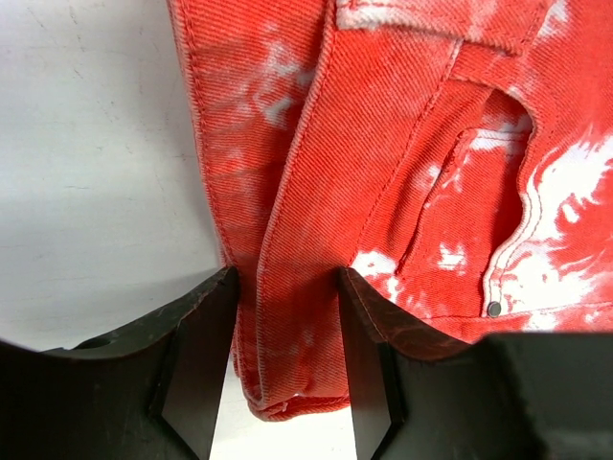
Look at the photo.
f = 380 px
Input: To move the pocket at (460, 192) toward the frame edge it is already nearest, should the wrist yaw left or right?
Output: Left.
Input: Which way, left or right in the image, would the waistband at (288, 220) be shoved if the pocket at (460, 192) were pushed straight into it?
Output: Left.
